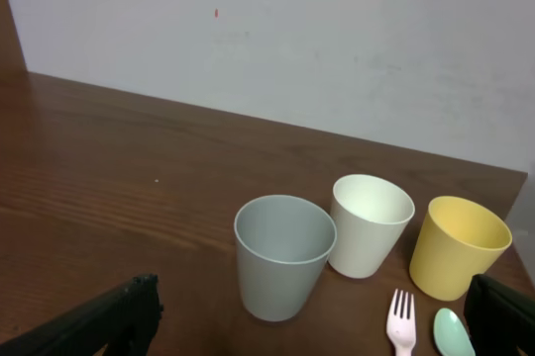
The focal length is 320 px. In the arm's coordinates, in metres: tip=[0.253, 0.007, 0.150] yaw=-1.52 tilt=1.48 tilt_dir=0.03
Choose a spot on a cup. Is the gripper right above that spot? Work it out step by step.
Cup: pixel (452, 260)
Spot straight below the gripper: below the picture
Gap right in the picture ≈ 0.151 m
Gap up in the picture ≈ 0.140 m
Picture right, in the arm's axes = (cos(yaw), sin(yaw)) = (cos(-1.52), sin(-1.52)) = (0.051, -0.999)
Picture up, in the arm's axes = (-sin(yaw), cos(yaw)) = (0.999, 0.051)
Move = gap right * picture right + gap up * picture up = 0.151 * (0.051, -0.999) + 0.140 * (0.999, 0.051) = (0.148, -0.144) m
Goal = tip + move = (0.253, 0.007) + (0.148, -0.144) = (0.401, -0.137) m
Distance to move = sqrt(0.148^2 + (-0.144)^2) = 0.206 m
Lined up (within 0.02 m)? 0.206 >= 0.02, so no
